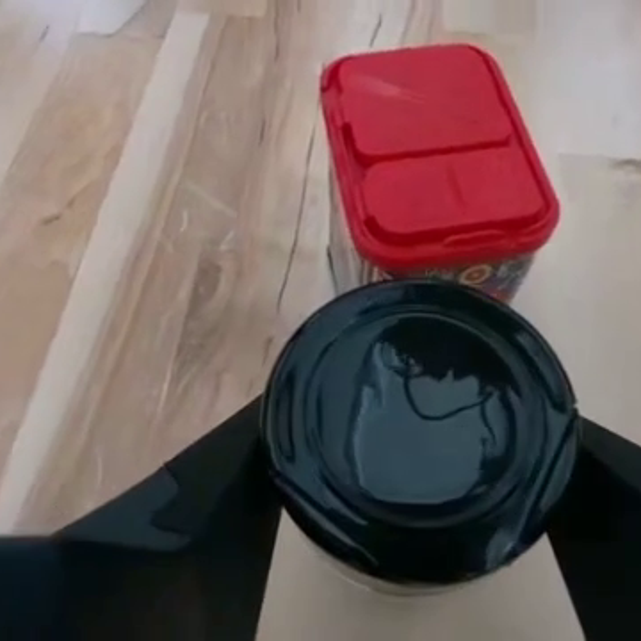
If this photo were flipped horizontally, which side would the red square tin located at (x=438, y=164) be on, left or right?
left
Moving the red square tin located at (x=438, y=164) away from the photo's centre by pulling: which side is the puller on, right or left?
right
